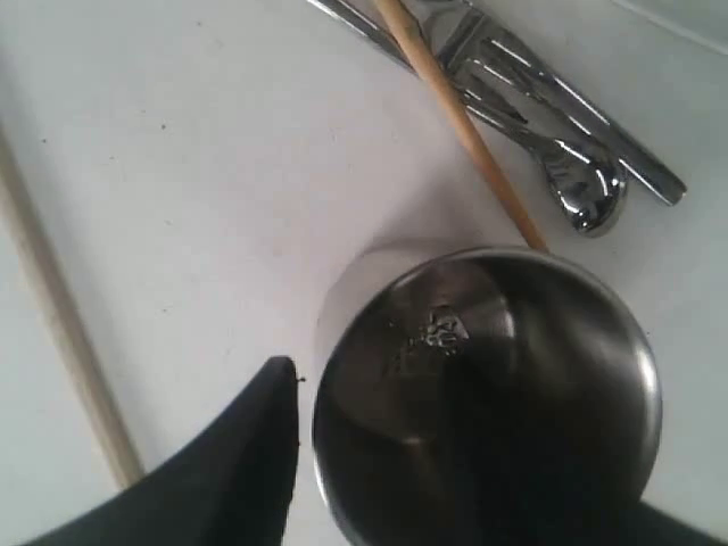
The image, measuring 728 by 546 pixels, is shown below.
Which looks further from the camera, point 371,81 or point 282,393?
point 371,81

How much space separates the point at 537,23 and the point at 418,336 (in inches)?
4.68

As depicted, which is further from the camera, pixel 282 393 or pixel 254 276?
pixel 254 276

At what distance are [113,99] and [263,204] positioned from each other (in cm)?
5.8

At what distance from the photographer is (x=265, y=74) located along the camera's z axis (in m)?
0.189

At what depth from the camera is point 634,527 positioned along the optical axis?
62 millimetres

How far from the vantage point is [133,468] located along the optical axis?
0.188m

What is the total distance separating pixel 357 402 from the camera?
0.644ft

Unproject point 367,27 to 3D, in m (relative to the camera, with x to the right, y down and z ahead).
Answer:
(0.002, -0.075, 0.191)

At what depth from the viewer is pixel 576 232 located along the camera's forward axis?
0.206 meters

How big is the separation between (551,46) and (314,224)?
106 mm

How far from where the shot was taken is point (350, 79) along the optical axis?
7.58 inches

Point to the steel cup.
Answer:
(490, 398)

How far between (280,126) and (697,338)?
6.84 inches

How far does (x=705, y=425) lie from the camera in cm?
21.6

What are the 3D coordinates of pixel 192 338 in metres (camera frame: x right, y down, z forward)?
(-0.057, 0.030, 0.189)

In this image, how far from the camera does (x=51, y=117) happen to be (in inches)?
7.13
